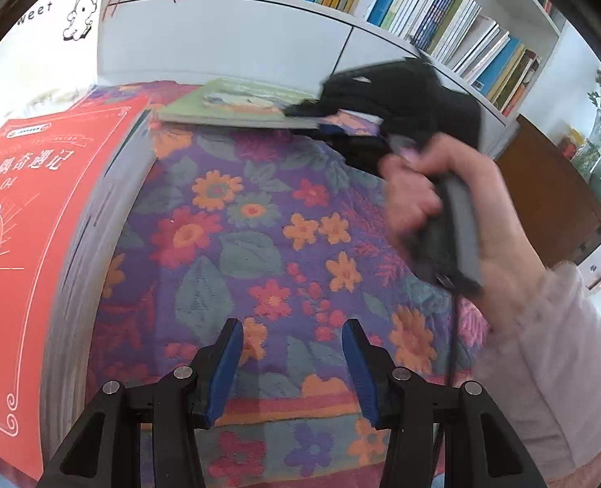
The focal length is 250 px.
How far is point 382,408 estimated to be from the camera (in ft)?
0.23

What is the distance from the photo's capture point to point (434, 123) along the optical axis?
0.14 meters

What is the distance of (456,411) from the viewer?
0.06m

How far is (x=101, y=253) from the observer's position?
107mm

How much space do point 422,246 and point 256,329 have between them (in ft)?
0.32

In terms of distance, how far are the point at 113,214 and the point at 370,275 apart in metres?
0.18

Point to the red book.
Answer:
(26, 215)

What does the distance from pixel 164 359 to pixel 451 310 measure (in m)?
0.22

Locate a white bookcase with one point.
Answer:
[227, 40]

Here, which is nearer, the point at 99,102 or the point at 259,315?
the point at 259,315

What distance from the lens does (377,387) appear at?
0.08 m

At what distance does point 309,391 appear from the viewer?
116 mm

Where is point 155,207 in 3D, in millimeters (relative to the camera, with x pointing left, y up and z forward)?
(100, 27, 153)

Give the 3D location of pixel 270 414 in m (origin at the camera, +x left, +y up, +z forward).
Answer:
(0.014, -0.083, 0.103)

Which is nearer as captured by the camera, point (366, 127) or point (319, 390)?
point (319, 390)

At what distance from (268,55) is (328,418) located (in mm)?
514

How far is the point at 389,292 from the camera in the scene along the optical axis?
17.6 centimetres

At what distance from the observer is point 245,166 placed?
20.9 cm

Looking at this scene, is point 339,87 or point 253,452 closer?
point 253,452
